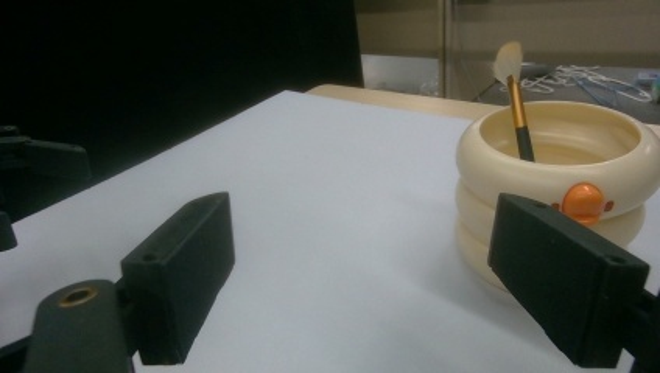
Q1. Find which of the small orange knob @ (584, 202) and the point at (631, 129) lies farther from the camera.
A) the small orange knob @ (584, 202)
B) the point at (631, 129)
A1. B)

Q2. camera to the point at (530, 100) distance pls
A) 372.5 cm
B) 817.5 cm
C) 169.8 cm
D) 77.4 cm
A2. C)

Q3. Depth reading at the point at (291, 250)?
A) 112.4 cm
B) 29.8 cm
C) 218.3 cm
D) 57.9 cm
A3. B)

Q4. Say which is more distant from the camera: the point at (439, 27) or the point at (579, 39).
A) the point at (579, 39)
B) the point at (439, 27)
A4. B)

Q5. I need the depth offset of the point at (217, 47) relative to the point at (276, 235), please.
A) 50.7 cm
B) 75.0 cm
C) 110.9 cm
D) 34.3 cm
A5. B)

